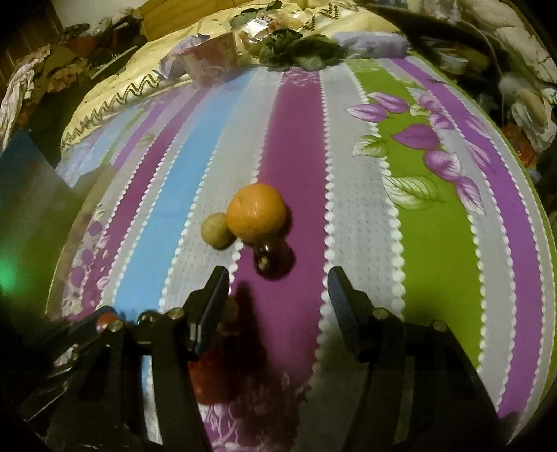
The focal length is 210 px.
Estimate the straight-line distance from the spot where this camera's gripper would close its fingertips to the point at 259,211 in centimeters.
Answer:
4.4

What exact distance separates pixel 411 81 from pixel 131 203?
0.41 metres

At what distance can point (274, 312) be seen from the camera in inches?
4.91

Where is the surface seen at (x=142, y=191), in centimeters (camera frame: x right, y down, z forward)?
(-16.4, -3.7, 22.5)

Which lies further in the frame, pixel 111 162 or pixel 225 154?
pixel 111 162

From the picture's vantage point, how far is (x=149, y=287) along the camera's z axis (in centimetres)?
15.5

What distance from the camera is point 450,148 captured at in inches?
5.46

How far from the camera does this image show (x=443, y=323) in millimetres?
60

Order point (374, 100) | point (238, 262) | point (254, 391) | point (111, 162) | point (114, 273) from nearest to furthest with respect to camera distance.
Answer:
point (254, 391)
point (238, 262)
point (114, 273)
point (374, 100)
point (111, 162)

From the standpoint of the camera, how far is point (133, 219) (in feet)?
0.67

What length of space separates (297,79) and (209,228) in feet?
0.89

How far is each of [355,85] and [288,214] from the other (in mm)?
204

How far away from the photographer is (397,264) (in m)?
0.12

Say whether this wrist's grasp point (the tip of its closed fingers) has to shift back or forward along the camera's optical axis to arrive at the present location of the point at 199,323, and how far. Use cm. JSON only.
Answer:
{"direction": "back", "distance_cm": 5.7}

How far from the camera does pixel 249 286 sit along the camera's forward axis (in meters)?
0.14

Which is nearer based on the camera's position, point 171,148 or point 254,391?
point 254,391

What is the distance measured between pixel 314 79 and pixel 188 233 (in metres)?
0.28

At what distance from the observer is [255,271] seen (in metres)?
0.14

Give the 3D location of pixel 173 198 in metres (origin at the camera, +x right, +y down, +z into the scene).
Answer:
(-0.104, -0.024, 0.202)

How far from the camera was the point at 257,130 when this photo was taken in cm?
22.2

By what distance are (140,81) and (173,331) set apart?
682 mm

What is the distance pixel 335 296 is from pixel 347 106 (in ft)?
0.65

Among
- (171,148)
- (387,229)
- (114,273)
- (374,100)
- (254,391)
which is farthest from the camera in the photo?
(171,148)

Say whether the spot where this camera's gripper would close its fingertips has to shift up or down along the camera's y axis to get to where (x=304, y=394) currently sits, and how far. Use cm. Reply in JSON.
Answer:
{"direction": "down", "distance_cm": 6.3}

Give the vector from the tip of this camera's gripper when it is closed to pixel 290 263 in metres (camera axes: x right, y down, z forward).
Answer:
(0.009, -0.009, 0.008)

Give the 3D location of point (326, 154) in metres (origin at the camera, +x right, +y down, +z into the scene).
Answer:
(0.044, -0.058, 0.175)

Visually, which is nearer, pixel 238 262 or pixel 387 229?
pixel 387 229
